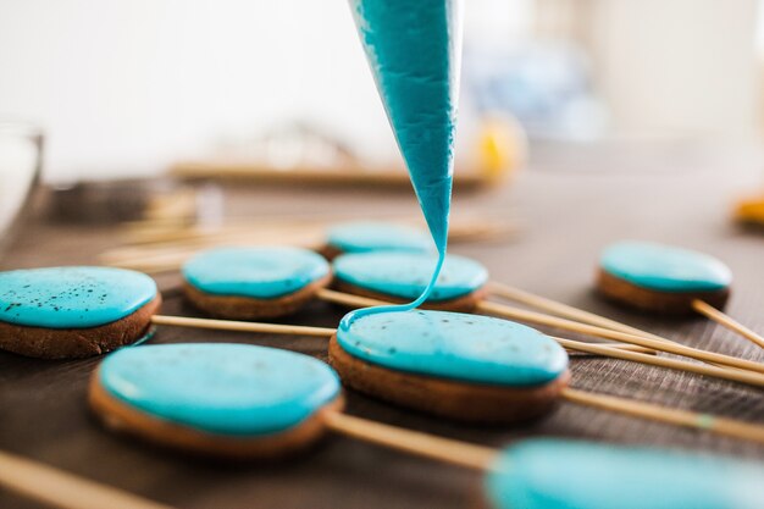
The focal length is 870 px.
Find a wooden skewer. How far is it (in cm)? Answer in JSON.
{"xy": [280, 330], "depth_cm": 27.7}
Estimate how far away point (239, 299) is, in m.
0.298
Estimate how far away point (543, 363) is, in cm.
23.6
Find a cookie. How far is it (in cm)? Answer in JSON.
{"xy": [216, 397], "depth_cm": 21.4}
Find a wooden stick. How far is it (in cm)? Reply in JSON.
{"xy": [372, 303], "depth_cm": 29.7}
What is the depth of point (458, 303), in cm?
30.3
